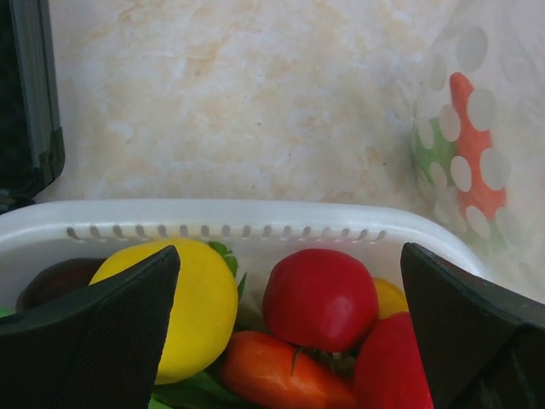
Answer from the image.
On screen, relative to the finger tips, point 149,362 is lower.
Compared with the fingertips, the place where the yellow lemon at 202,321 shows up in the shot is lower.
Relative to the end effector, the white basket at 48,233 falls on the left.
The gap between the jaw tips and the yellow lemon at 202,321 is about 6.7 centimetres.
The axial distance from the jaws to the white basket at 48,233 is 3.0 centimetres.
